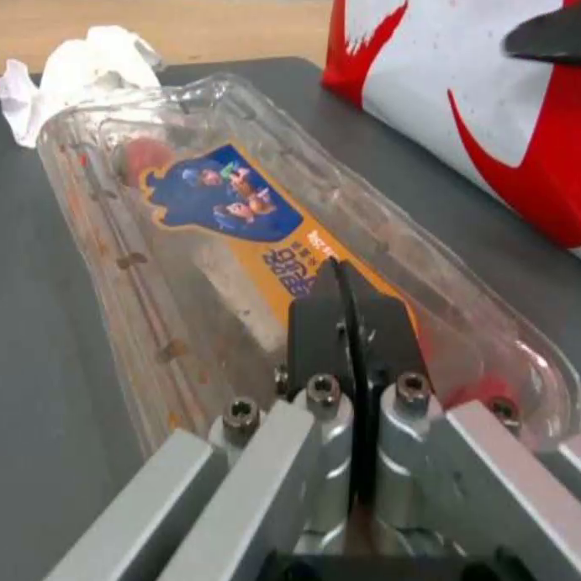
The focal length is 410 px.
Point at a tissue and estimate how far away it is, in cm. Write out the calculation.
Location: (108, 61)
Edge pixels: (2, 112), (146, 42)
Apparent span = sqrt((146 - 2)^2 + (112 - 42)^2) = 160 px
Actual span: about 10.4 cm
Distance from the camera = focal length * actual span / apparent span = 410 * 10.4 / 160 = 26.6 cm
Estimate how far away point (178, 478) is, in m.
0.08
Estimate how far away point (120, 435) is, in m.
0.13
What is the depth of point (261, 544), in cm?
6.7
